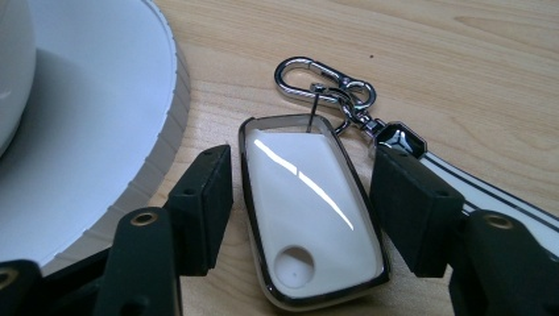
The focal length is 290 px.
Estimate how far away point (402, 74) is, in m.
0.13
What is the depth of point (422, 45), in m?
0.14
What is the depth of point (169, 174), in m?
0.12
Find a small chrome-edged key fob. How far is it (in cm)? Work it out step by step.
Pixel: (321, 258)
Edges: (249, 220), (366, 197)
Apparent size = √((366 − 249)² + (220 − 197)²) = 119 px
Real size ≈ 3.4 cm
Distance = focal length × real size ÷ apparent size = 290 × 3.4 ÷ 119 = 8.3 cm
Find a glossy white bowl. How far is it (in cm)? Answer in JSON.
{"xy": [17, 49], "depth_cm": 8.2}
